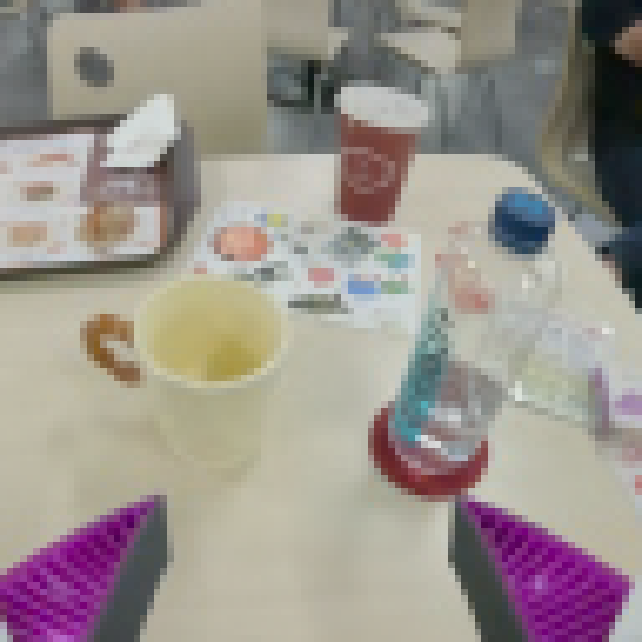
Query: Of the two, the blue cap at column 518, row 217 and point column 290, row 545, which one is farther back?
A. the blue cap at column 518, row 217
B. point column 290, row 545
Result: B. point column 290, row 545
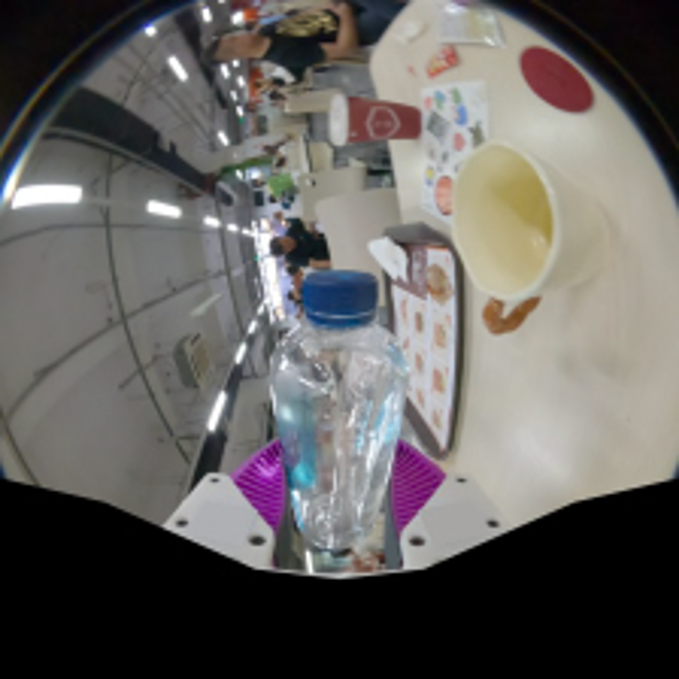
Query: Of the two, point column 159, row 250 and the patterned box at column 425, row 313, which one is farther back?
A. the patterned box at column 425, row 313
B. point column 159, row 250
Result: B. point column 159, row 250
